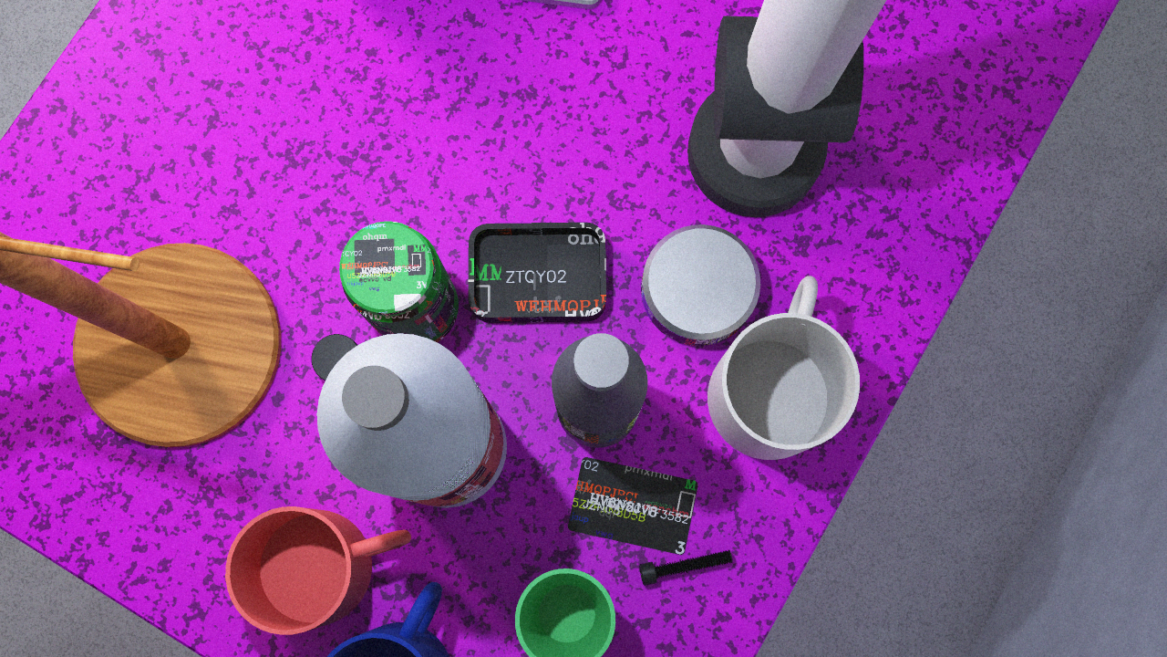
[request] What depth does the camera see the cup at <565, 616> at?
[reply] Approximately 86.6 cm.
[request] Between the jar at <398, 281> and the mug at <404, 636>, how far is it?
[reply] Approximately 22.6 cm.
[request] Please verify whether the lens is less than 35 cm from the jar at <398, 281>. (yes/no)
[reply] No.
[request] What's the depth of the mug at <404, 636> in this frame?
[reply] Approximately 78.0 cm.
